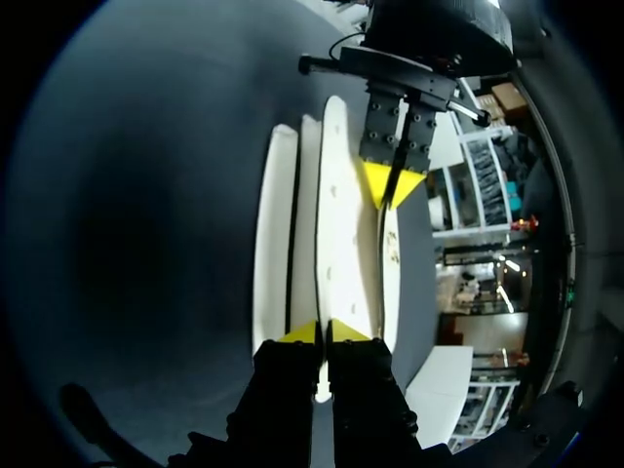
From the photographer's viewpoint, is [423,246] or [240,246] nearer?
[240,246]

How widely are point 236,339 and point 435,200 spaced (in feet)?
8.310

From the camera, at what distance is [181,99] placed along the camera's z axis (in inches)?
3.61

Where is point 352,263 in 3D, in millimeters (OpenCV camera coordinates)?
(20, 14, 135)

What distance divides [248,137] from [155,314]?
0.134 m

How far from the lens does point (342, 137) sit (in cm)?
14.4

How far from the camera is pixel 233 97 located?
0.406 feet

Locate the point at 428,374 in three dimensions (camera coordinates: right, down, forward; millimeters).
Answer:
(268, 335, 392)

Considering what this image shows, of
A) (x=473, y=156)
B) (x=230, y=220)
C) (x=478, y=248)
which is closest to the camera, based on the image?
(x=230, y=220)

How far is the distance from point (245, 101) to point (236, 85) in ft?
0.065

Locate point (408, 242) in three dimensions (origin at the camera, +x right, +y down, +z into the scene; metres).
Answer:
(0.166, 0.001, 0.376)

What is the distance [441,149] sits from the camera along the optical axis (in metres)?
0.449

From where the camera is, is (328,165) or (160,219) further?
(328,165)

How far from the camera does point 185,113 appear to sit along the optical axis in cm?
9.6

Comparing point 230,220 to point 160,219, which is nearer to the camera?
point 160,219

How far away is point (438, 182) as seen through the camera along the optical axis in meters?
2.349

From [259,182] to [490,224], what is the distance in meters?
2.519

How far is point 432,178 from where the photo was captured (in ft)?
7.955

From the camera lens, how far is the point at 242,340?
0.118 m

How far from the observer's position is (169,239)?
9.2cm

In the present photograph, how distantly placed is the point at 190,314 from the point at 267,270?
5.9 cm

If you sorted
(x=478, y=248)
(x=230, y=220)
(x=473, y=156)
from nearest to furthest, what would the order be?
(x=230, y=220) → (x=473, y=156) → (x=478, y=248)

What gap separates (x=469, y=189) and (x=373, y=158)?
105.06 inches
